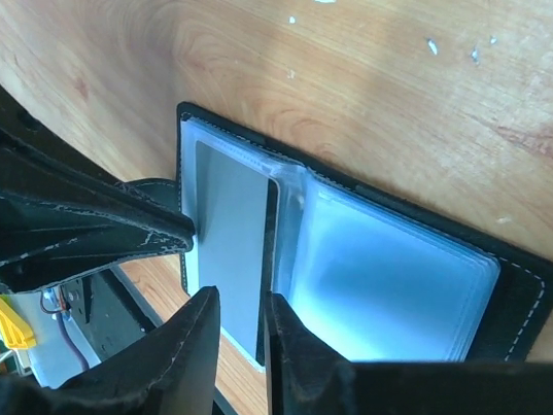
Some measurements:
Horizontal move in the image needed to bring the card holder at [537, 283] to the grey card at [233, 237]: left.
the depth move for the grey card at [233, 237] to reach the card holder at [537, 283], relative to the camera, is closer
